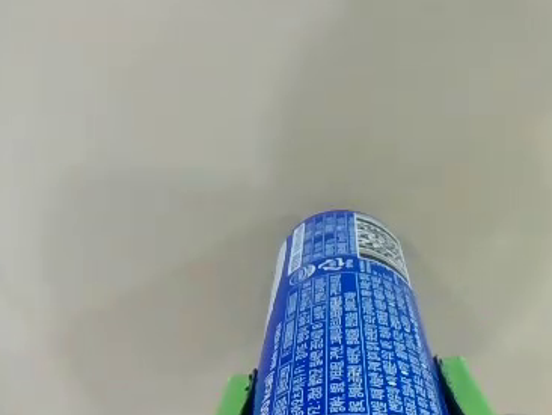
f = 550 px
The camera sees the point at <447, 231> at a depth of 23.2 cm.
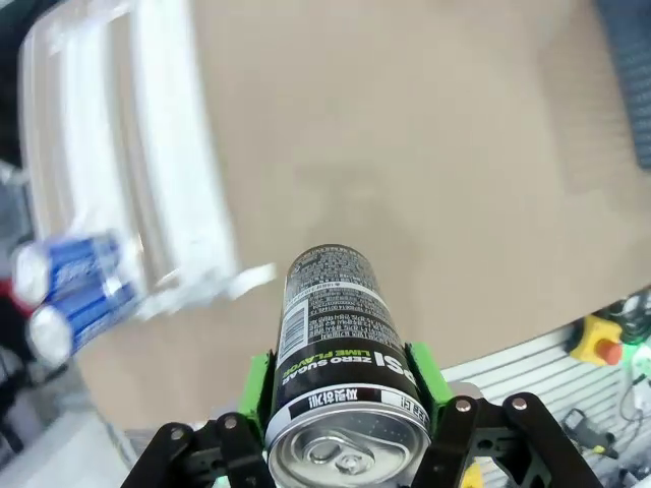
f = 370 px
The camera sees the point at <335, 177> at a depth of 37.0 cm.
